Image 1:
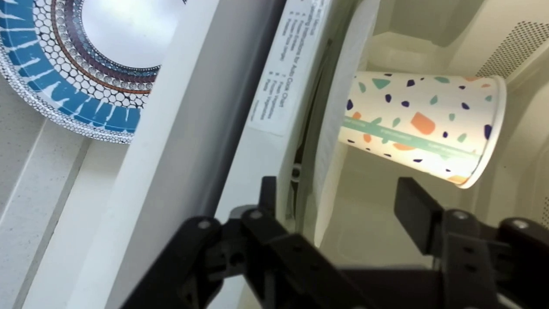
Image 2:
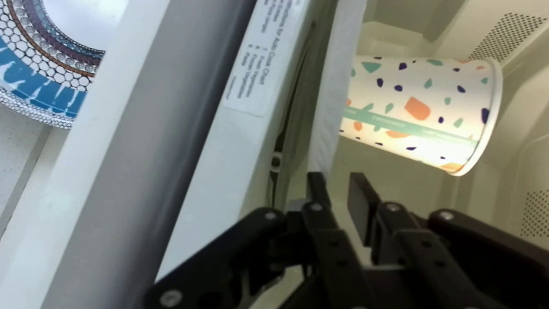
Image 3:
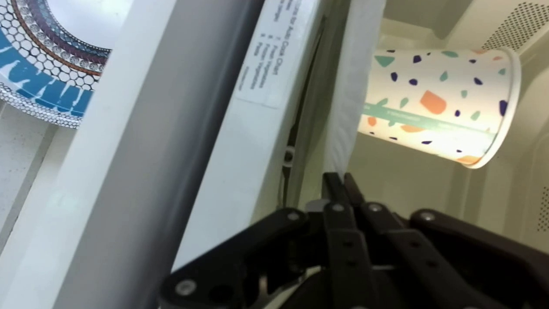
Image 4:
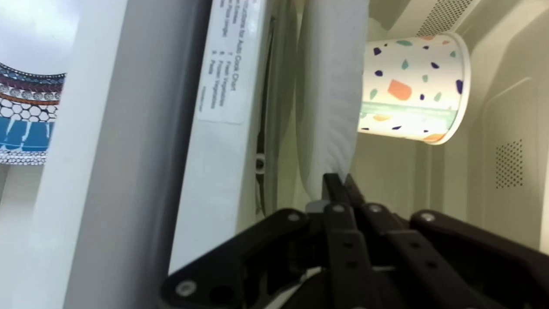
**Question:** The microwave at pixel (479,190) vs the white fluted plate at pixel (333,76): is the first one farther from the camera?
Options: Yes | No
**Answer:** Yes

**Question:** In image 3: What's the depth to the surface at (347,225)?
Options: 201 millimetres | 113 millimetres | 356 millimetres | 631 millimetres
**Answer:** 113 millimetres

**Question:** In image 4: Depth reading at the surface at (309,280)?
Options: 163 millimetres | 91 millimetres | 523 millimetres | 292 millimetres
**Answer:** 91 millimetres

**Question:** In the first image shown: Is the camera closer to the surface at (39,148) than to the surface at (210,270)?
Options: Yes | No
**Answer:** No

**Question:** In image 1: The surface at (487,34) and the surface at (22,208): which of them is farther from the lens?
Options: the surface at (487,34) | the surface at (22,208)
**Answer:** the surface at (22,208)

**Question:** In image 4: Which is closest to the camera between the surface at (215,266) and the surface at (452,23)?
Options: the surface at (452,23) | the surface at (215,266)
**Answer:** the surface at (215,266)

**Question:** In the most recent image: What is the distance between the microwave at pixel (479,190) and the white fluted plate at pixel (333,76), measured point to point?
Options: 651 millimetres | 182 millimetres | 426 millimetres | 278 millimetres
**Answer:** 278 millimetres

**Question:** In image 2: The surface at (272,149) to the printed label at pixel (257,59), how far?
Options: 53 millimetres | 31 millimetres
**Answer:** 53 millimetres

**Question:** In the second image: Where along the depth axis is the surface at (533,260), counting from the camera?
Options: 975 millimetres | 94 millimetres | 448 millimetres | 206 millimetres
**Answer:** 94 millimetres

